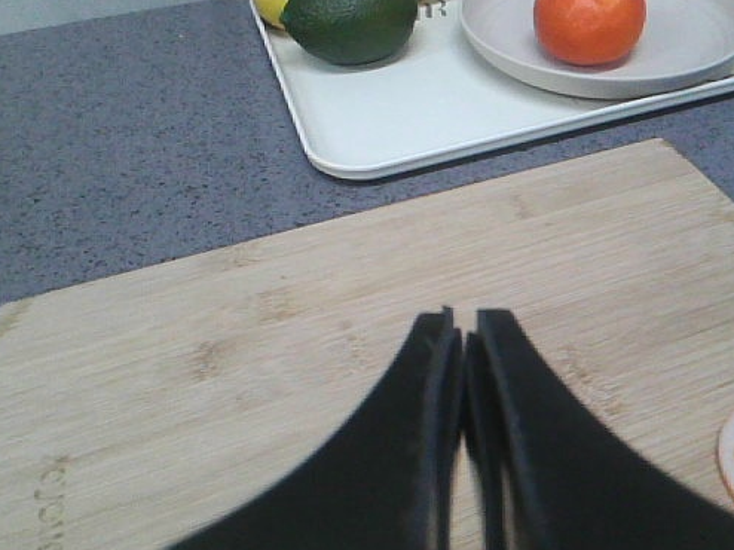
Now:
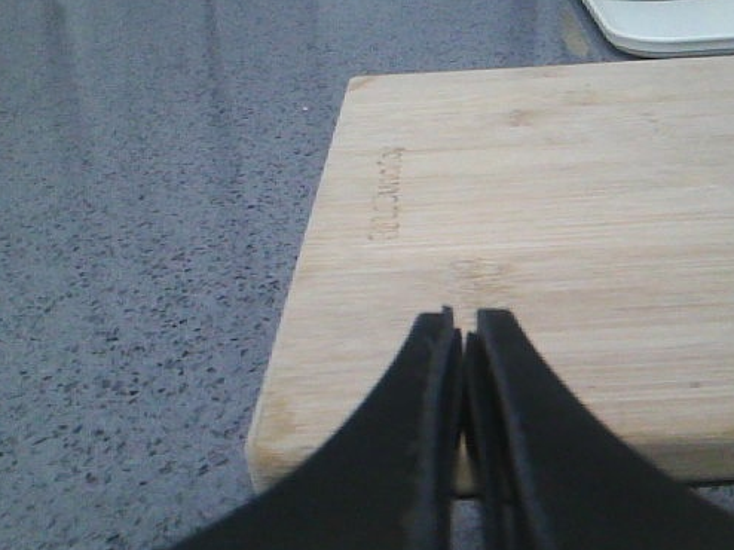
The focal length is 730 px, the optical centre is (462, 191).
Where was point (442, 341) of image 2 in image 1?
on the gripper
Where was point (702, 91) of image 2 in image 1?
[400, 269]
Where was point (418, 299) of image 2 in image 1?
out of view
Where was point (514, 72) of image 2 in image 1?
[202, 261]
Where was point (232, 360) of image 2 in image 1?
out of view
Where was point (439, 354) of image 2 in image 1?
on the gripper
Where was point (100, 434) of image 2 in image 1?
out of view
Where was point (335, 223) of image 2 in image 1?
out of view
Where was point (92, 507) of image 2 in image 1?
out of view
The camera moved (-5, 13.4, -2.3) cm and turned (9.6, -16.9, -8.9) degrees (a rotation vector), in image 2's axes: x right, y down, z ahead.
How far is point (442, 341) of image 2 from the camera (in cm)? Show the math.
Same point in image 1: it moves with the camera, so can't triangulate
Depth ≈ 10.6 cm
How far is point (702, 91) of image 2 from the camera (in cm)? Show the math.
Same point in image 1: (400, 269)
Lens distortion: small
With the camera's turn undone = (400, 269) rotated by (-9.6, 16.9, 8.9) degrees = (597, 405)
Parallax in y = 405 - 91 = 314 px
Pixels from centre = 405 - 191 = 214 px
Depth = (focal length * move down - pixels from centre * move ahead) / parallax = (730 * 13.4 - 214 * (-2.3)) / 314 = (9782 - (-492.2)) / 314 = 10274.2 / 314 = 32.7 cm
